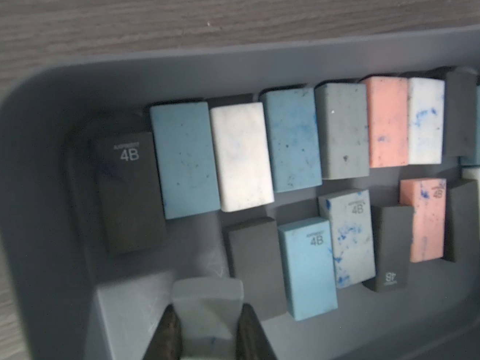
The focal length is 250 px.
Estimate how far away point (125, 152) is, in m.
0.097
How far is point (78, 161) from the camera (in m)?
0.103
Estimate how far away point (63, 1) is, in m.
0.098
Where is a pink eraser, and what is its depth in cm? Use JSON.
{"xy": [423, 192], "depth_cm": 13.9}
